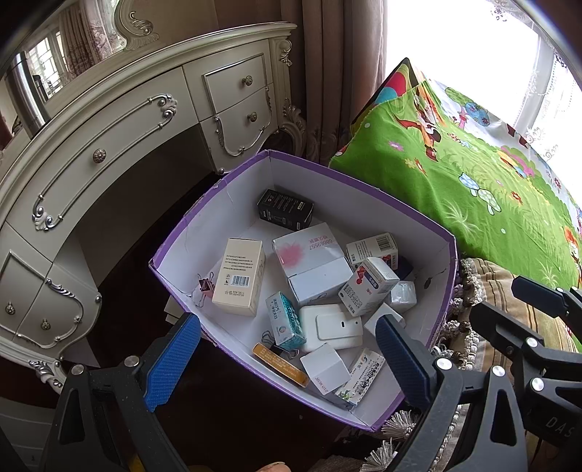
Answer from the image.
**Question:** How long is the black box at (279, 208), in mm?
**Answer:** Approximately 89 mm.

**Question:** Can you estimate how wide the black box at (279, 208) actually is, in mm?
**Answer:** Approximately 51 mm.

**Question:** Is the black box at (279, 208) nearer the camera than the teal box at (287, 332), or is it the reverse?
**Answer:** The teal box.

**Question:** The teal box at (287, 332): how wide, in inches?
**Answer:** Approximately 1.3 in.

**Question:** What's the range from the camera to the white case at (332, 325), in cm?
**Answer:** Approximately 27.1 cm.

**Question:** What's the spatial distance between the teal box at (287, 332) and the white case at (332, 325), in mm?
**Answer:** Approximately 64 mm.

